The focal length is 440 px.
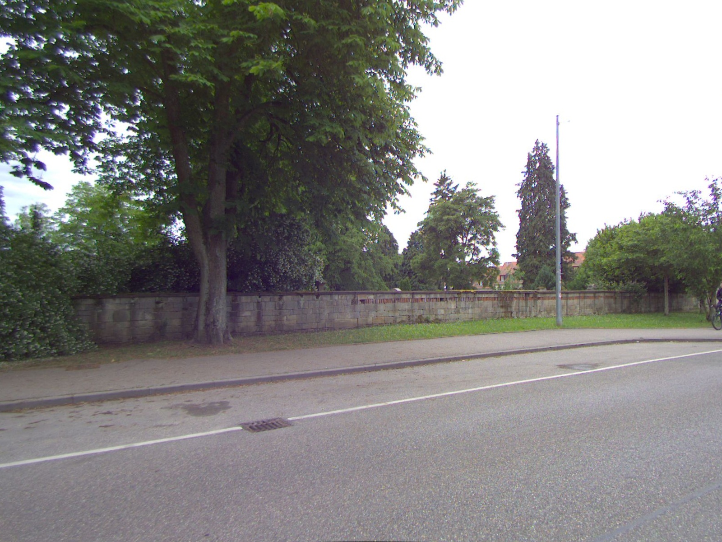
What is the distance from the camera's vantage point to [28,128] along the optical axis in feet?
24.2

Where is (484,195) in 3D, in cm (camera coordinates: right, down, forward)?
(1548, -908, 5517)

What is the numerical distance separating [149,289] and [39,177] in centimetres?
418

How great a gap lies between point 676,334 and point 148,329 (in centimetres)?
1662

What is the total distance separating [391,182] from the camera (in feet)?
44.4

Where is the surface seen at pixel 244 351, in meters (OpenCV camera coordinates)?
(-2.74, 1.83, 10.55)

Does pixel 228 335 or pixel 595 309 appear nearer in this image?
pixel 228 335

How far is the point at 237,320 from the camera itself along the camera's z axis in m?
14.1

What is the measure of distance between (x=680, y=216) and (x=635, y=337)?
1075 centimetres

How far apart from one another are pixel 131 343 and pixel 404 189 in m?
8.73

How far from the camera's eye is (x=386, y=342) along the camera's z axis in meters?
12.0

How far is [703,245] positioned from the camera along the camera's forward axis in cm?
1889

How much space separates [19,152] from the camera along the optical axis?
1121cm

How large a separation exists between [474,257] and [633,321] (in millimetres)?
44342

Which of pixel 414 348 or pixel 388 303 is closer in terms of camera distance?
pixel 414 348

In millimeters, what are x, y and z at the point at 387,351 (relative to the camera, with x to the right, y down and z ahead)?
(642, 1845, 10634)

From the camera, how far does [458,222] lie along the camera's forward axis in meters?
59.0

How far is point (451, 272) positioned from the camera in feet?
176

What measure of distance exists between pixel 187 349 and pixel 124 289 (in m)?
3.58

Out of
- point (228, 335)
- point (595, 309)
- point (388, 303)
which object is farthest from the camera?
point (595, 309)

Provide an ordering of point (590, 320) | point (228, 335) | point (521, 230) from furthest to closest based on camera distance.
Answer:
point (521, 230) → point (590, 320) → point (228, 335)

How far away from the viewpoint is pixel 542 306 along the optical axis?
2220 cm

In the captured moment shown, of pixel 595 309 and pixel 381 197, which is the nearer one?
pixel 381 197
